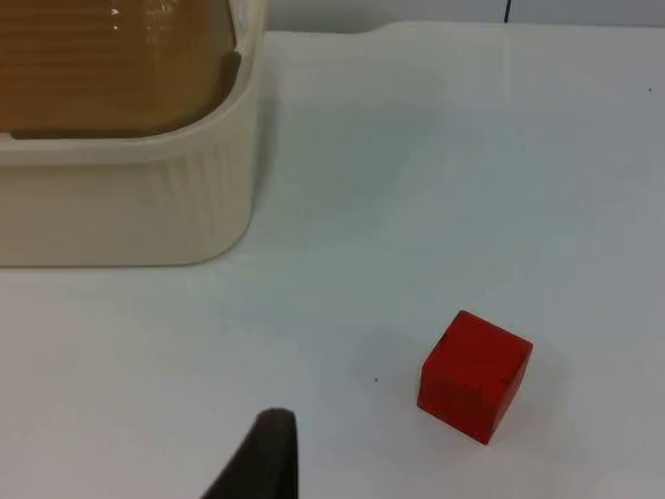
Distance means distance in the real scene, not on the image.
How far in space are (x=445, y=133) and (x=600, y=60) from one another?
0.195m

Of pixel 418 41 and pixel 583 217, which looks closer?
pixel 583 217

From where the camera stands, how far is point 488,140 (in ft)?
2.033

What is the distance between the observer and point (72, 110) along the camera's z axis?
1.340 feet

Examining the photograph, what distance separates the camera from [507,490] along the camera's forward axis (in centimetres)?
40.5

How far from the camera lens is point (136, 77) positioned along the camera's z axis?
1.328ft

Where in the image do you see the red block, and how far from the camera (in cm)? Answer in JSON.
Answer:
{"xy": [475, 375], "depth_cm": 39.6}

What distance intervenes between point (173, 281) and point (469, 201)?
24.9cm

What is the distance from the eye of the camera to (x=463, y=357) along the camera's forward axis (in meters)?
0.404

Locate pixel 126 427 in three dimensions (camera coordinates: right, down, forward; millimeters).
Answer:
(-133, 116, 439)

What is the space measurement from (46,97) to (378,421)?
283 millimetres

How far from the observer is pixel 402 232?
1.797 ft

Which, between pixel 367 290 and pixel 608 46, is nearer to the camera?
pixel 367 290

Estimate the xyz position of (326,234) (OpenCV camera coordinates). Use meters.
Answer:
(-0.005, -0.012, 0.550)

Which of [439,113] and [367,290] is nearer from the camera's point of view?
[367,290]

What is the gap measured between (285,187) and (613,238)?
0.267 m

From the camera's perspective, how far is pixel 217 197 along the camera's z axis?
0.487 meters

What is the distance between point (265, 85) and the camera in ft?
2.258
